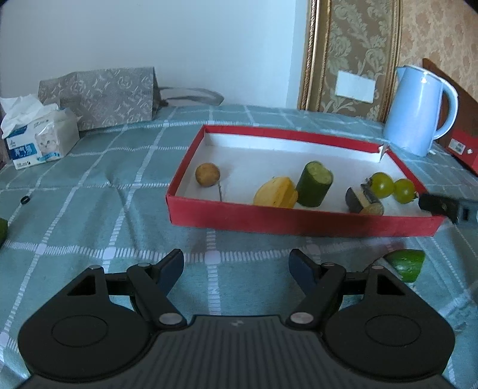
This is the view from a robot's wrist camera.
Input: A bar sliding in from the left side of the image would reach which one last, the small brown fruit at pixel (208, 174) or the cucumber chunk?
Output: the cucumber chunk
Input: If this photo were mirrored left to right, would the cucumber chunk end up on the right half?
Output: no
